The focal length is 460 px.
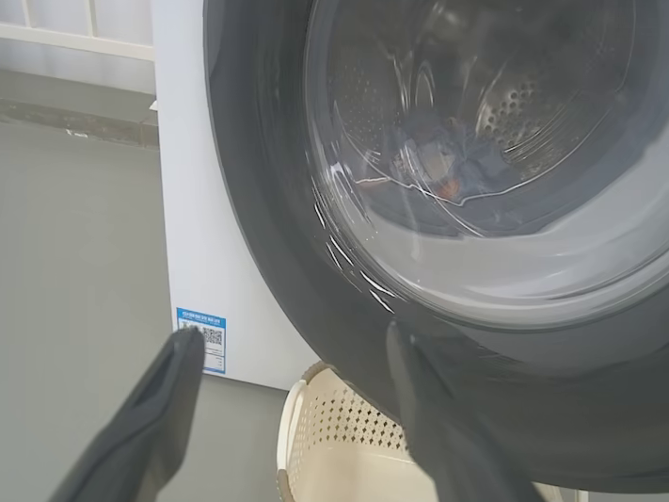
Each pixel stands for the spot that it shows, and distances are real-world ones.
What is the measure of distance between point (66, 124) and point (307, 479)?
103.9 cm

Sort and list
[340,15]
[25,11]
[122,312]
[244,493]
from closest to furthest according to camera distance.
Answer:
1. [340,15]
2. [244,493]
3. [122,312]
4. [25,11]

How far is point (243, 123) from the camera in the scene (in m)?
0.402

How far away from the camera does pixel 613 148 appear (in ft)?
1.422

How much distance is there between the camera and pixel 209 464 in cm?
54.2

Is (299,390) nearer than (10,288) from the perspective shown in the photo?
Yes

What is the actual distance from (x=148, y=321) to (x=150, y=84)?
730 millimetres

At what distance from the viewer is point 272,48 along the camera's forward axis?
1.222 ft

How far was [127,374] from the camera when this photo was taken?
0.629m

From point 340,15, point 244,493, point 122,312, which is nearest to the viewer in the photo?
point 340,15

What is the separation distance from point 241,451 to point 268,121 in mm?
401

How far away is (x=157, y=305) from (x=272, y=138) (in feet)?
1.485

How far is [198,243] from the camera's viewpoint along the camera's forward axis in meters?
0.509

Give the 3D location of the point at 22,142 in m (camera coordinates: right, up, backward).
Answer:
(-0.803, 0.278, -1.137)

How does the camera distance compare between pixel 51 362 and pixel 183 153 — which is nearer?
pixel 183 153

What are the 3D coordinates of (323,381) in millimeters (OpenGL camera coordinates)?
(-14, -151, -532)

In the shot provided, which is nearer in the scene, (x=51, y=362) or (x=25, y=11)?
(x=51, y=362)

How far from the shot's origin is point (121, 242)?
86.9cm

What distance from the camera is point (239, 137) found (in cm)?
40.9

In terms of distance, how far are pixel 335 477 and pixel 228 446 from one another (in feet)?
0.451

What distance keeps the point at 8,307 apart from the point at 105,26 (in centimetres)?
70.7

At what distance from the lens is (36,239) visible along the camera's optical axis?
0.849 meters

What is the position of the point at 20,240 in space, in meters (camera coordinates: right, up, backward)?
(-0.594, 0.019, -0.836)
